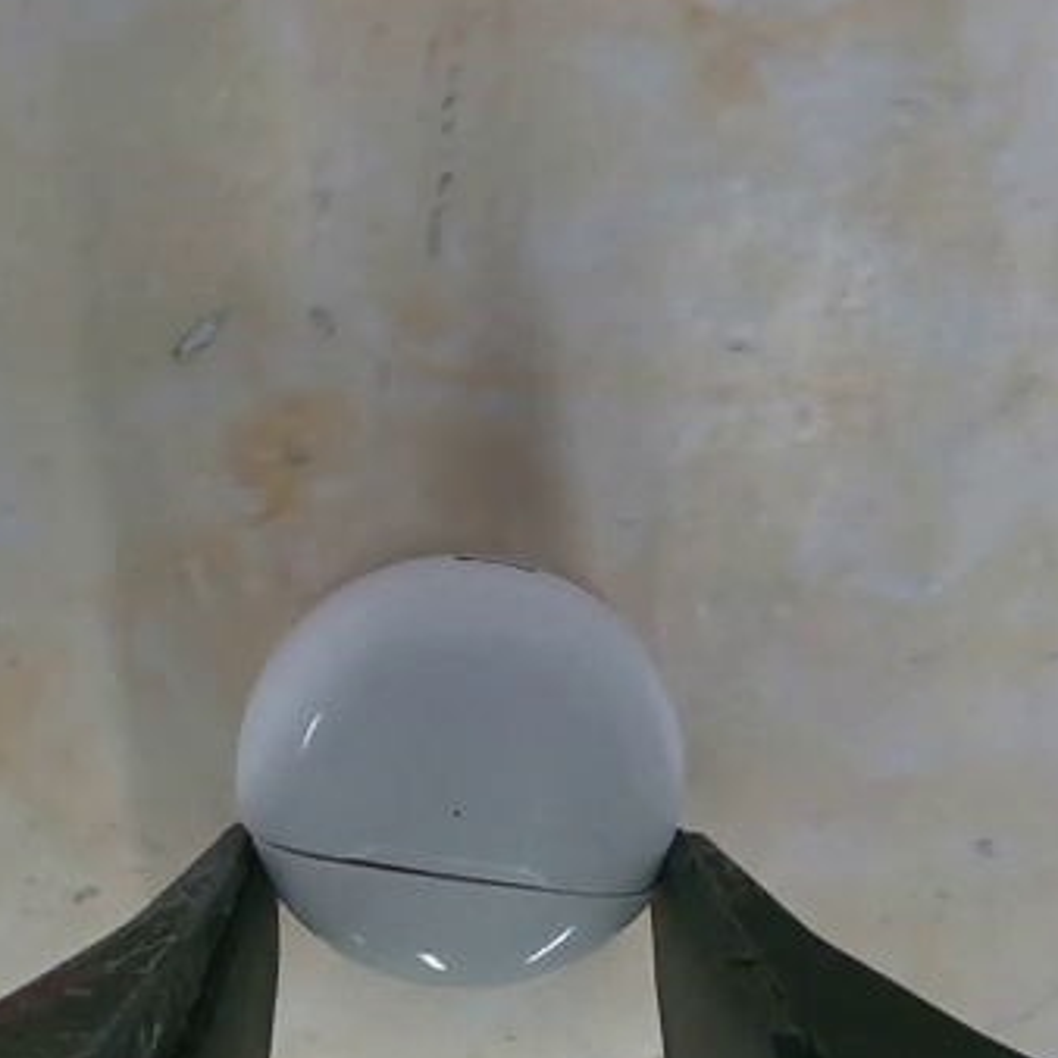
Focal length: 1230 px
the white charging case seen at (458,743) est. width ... 5 centimeters
